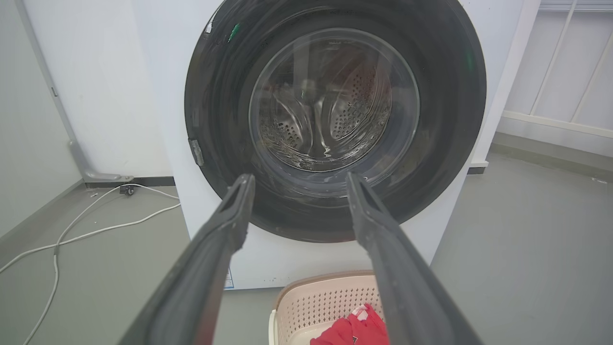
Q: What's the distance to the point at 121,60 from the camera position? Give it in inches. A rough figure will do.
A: 34 inches
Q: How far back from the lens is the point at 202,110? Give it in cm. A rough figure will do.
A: 37 centimetres
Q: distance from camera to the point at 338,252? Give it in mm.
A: 583 millimetres
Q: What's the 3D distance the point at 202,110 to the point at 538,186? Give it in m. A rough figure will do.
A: 1.56 metres
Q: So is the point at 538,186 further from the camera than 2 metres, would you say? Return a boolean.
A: False
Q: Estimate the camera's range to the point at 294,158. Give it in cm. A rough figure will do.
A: 51 centimetres
